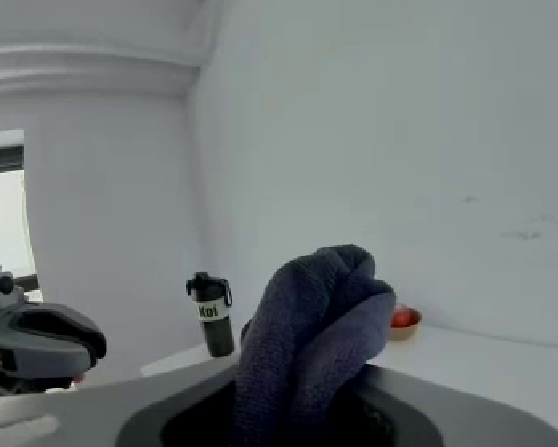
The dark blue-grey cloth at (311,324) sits 8 centimeters from the camera.
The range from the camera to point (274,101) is 93 centimeters.
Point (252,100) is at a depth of 104 centimeters.
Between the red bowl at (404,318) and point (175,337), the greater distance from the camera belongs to point (175,337).
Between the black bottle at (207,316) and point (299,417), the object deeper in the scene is the black bottle at (207,316).
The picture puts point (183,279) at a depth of 160 centimeters.
